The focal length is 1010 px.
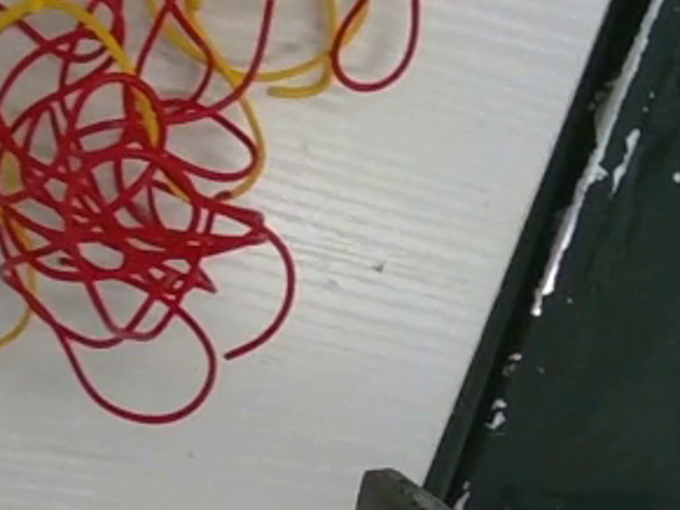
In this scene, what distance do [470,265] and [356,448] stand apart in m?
0.058

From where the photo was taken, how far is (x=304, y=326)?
0.866ft

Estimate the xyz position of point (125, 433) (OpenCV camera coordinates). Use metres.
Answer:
(-0.057, 0.047, 0.260)

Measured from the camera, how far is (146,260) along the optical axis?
23.4 centimetres

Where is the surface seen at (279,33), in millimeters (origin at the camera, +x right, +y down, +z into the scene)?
(-15, -51, 241)

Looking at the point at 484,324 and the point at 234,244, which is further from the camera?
the point at 484,324

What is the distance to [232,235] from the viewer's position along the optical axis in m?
0.250

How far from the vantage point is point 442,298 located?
10.68 inches

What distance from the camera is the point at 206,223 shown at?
24.3cm

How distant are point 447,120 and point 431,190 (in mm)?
17

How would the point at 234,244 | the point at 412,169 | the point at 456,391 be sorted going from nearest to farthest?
the point at 234,244 → the point at 412,169 → the point at 456,391

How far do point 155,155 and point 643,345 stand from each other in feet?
0.465

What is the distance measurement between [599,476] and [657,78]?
0.108 meters

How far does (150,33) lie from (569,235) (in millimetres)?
118

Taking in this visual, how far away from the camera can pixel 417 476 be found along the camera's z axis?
0.285 m

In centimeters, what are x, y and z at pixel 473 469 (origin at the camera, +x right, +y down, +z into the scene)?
(3.6, 6.0, 28.7)

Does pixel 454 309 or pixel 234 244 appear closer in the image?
pixel 234 244

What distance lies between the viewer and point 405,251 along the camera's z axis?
10.43 inches

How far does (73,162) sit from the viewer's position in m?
0.229

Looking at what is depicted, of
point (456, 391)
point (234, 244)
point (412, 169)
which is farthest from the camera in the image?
point (456, 391)

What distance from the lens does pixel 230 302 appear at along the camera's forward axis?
25.7 centimetres

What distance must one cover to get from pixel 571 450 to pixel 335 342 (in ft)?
0.249
